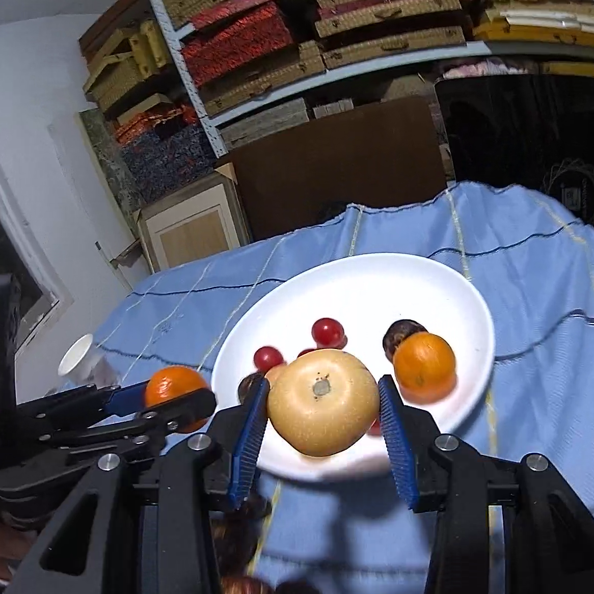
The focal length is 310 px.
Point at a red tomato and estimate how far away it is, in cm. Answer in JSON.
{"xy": [326, 332], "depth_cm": 29.1}
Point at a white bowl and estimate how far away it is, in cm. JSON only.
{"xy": [369, 291], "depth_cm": 34.7}
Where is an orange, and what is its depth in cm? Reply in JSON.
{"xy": [423, 357], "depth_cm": 20.7}
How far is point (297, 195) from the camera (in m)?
1.229
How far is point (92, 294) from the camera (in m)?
1.220
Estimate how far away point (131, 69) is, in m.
0.983
